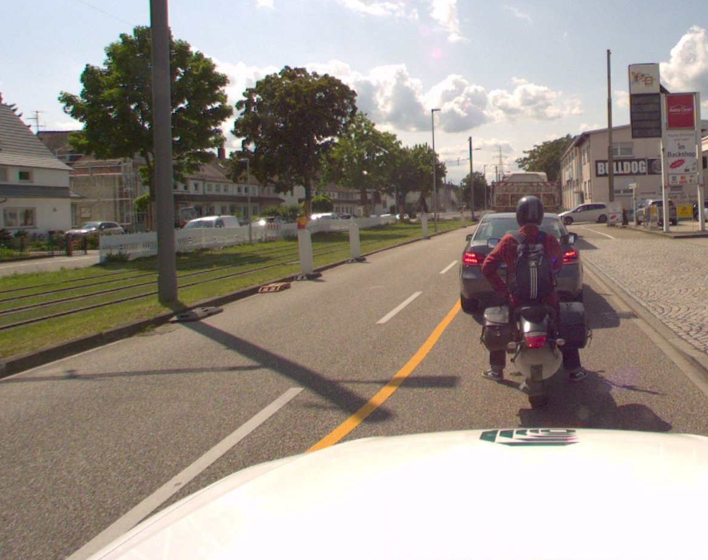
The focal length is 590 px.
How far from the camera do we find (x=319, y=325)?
8666 millimetres

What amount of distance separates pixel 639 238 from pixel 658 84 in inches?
268

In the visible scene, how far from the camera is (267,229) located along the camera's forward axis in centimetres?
3670

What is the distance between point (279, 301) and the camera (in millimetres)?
11826

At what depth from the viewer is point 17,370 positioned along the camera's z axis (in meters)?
7.93

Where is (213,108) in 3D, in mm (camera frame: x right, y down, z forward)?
(-5785, -7468, 27673)

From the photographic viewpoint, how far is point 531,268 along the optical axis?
4.50 metres

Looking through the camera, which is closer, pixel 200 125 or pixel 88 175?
pixel 200 125

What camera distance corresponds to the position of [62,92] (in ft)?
87.7

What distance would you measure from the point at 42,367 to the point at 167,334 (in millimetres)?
1663

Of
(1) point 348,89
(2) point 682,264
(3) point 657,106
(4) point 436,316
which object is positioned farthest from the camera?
(1) point 348,89

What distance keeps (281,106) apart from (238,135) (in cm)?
459

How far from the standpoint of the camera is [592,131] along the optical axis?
44662mm

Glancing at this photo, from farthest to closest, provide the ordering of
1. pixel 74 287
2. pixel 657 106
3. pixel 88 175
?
pixel 88 175 > pixel 657 106 > pixel 74 287

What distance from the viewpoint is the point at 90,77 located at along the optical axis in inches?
1052

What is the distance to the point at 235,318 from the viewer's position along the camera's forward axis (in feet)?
33.4

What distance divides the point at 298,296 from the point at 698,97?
19642mm

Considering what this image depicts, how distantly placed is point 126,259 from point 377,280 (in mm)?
13929

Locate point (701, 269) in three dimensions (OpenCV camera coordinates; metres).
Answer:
(7.31, -0.13, 11.14)

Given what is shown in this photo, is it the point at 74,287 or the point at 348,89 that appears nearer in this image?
the point at 74,287

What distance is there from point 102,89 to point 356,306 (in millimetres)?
20793

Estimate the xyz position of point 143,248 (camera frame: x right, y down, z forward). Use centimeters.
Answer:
(-778, -140, 2635)

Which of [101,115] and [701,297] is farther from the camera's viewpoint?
[101,115]
